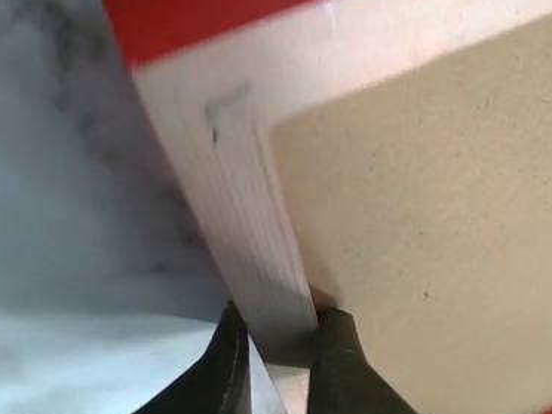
What distance separates pixel (367, 287) from the camera? Don't use digits.

Fifteen centimetres

What distance separates pixel (24, 322) from the camera? Don't use digits.

Twelve centimetres

What distance separates pixel (55, 276) from the camera? Don't use digits.

Twelve centimetres

What distance separates pixel (437, 408) from the camera? Don't use digits.

Twenty-four centimetres

What distance separates pixel (456, 291) from the camera? Don't use digits.

Seventeen centimetres

What distance separates pixel (447, 253) from the camera? Don't use digits.

Fifteen centimetres

